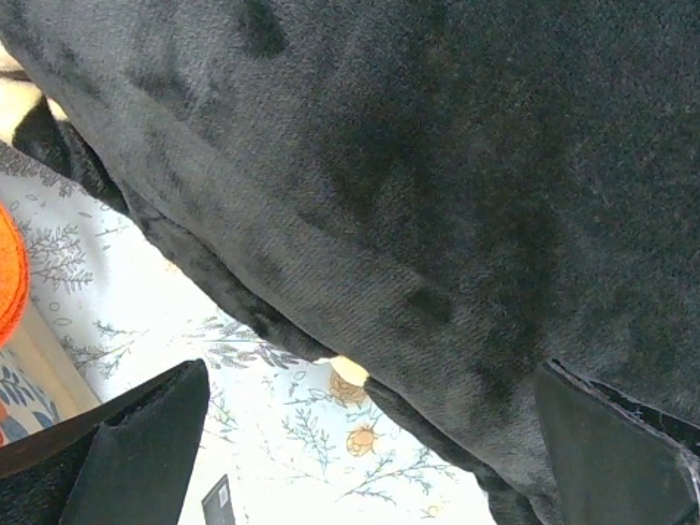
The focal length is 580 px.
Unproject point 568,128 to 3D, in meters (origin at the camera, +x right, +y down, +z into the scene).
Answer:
(0.069, -0.043, 0.182)

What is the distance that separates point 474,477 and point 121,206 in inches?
10.47

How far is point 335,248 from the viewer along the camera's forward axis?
0.228 metres

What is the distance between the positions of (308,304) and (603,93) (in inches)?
5.82

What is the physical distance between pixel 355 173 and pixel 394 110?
0.086 ft

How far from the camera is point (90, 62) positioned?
227 millimetres

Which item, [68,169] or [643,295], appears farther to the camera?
[68,169]

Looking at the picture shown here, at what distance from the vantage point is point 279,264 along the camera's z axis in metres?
0.251

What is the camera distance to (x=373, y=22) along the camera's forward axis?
0.603 ft

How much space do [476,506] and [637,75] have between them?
0.982ft

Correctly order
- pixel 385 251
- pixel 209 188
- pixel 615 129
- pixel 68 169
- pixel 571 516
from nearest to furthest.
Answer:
pixel 571 516 < pixel 615 129 < pixel 385 251 < pixel 209 188 < pixel 68 169

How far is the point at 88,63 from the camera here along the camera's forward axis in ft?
0.748

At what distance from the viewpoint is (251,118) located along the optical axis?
20.9 cm

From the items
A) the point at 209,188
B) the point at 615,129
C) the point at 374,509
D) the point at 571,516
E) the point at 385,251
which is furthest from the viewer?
the point at 374,509

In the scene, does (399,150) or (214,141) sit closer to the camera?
(399,150)

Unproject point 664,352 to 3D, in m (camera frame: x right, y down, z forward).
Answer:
(0.113, 0.032, 0.199)

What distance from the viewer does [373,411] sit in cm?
38.3

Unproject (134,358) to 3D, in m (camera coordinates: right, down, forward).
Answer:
(-0.142, 0.064, 0.381)

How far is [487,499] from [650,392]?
0.578 ft

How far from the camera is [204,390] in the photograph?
0.146m

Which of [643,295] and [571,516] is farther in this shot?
[643,295]

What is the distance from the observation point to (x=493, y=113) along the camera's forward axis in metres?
0.184

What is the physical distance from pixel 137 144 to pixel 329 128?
0.303 feet
